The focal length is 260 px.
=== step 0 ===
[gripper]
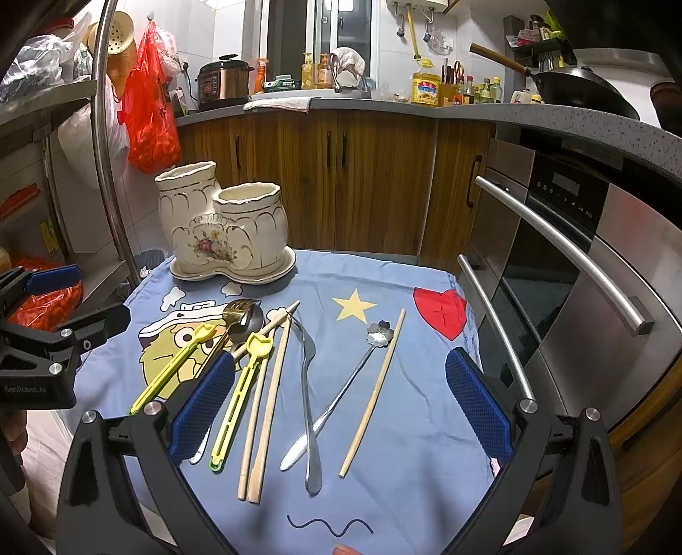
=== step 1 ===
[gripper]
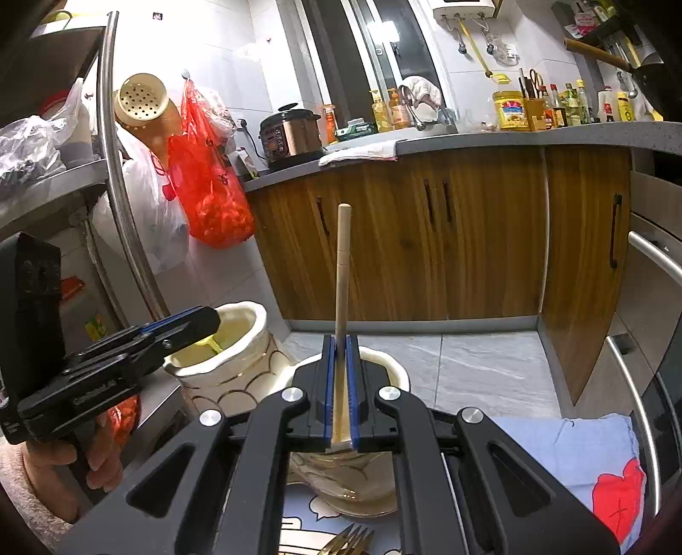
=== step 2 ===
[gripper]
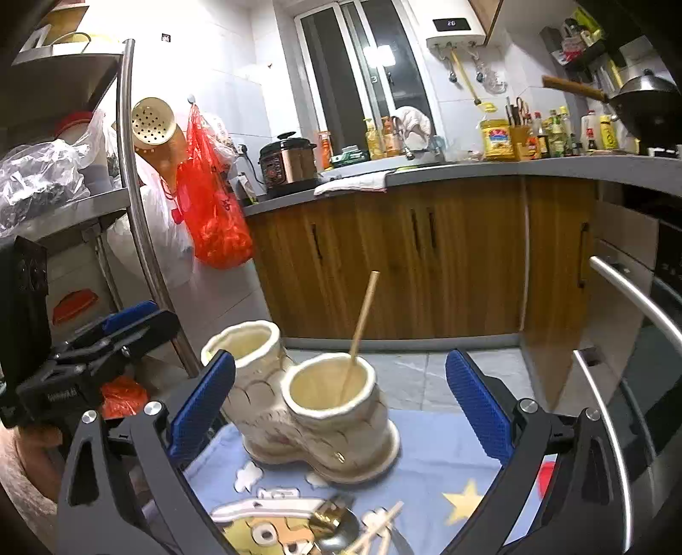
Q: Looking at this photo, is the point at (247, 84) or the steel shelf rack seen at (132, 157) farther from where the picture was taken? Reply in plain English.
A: Depth comparison of the point at (247, 84) and the steel shelf rack seen at (132, 157): the farther is the point at (247, 84).
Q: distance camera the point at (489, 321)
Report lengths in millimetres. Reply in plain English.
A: In this image, the depth of the point at (489, 321) is roughly 957 mm.
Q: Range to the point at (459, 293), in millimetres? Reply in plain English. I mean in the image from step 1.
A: The point at (459, 293) sits 935 mm from the camera.
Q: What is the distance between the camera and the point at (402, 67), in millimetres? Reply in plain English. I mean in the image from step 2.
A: The depth at the point at (402, 67) is 1234 mm.
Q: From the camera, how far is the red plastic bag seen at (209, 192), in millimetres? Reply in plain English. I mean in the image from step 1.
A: From where the picture was taken, the red plastic bag seen at (209, 192) is about 776 mm away.
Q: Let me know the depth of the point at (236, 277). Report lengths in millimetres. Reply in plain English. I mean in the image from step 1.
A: The distance between the lens and the point at (236, 277) is 1046 mm.
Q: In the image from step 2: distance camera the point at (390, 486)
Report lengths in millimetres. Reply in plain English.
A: In camera coordinates, the point at (390, 486) has a depth of 197 mm.
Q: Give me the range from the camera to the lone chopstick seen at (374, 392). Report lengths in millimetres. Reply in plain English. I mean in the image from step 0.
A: By my estimate, the lone chopstick seen at (374, 392) is 206 mm from the camera.
